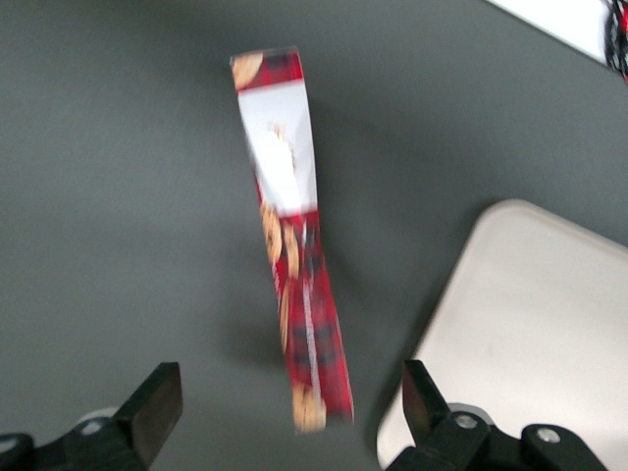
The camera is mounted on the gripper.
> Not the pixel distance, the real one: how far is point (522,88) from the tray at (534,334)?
~21.3 centimetres
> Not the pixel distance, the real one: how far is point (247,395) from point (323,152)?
~21.5 centimetres
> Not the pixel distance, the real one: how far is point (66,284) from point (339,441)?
~26.6 centimetres
